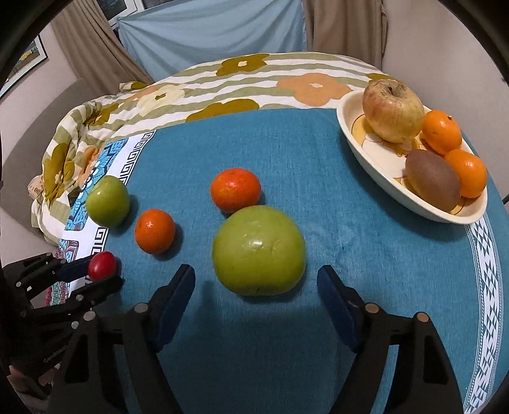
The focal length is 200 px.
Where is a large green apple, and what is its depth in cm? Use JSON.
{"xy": [258, 247], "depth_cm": 9.3}
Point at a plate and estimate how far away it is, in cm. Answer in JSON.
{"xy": [382, 158], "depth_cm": 15.7}
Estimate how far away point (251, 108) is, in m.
0.543
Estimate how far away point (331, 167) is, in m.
0.167
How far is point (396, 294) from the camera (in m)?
0.106
